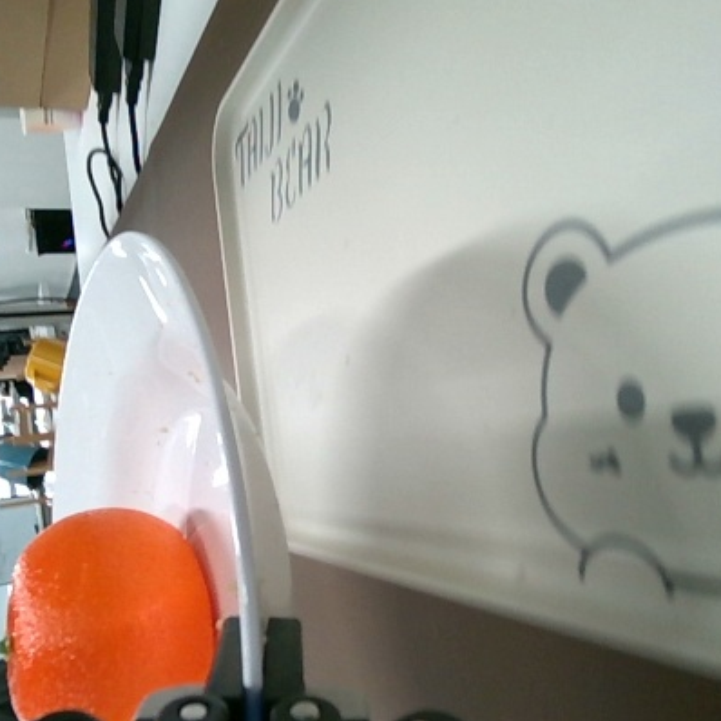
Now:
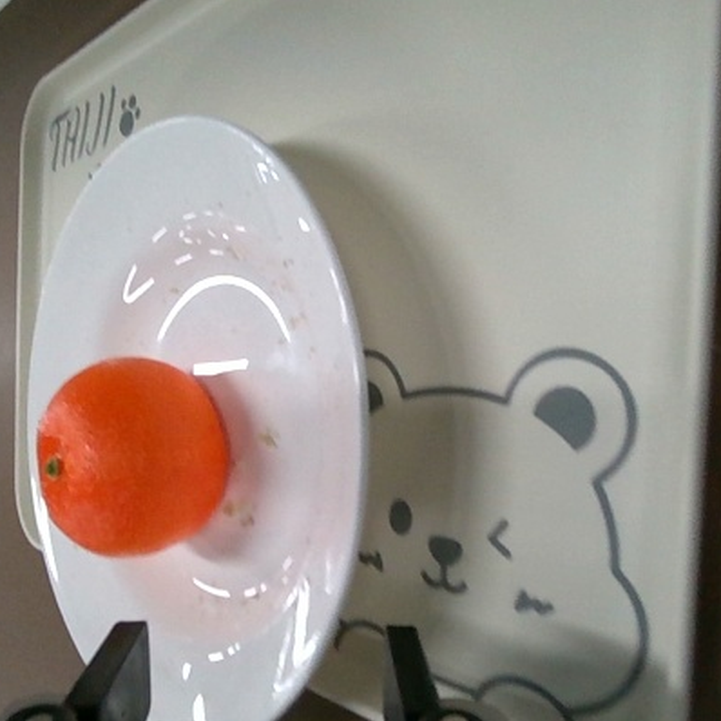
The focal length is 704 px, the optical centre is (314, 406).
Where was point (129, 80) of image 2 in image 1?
[292, 67]
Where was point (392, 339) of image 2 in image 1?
[585, 196]
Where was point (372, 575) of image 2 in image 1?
[608, 482]
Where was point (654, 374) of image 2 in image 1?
out of view
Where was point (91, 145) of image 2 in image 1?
[269, 146]
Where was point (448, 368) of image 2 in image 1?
[656, 202]
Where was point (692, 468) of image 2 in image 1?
out of view
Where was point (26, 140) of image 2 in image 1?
[217, 166]
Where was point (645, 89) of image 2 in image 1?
out of view
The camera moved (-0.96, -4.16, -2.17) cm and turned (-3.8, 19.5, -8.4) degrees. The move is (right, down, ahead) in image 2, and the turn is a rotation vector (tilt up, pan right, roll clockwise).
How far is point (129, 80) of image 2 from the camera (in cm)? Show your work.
In image 1: (292, 67)
Lens distortion: small
Corrected for the turn = (292, 67) rotated by (3.8, -19.5, 8.4) degrees = (96, -34)
Parallax in y = -34 − 80 = -114 px
Pixels from centre = -34 − 406 = -440 px
Depth = (focal length × move down − pixels from centre × move ahead) / parallax = (704 × (-4.16) − (-440) × (-2.17)) / (-114) = (-2928.64 − 954.8) / (-114) = -3883.44 / (-114) = 34.1 cm
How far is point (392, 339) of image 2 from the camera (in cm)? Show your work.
In image 1: (585, 196)
Lens distortion: small
Corrected for the turn = (585, 196) rotated by (3.8, -19.5, 8.4) degrees = (365, 184)
Parallax in y = 184 − 339 = -155 px
Pixels from centre = 184 − 406 = -222 px
Depth = (focal length × move down − pixels from centre × move ahead) / parallax = (704 × (-4.16) − (-222) × (-2.17)) / (-155) = (-2928.64 − 481.74) / (-155) = -3410.38 / (-155) = 22.0 cm
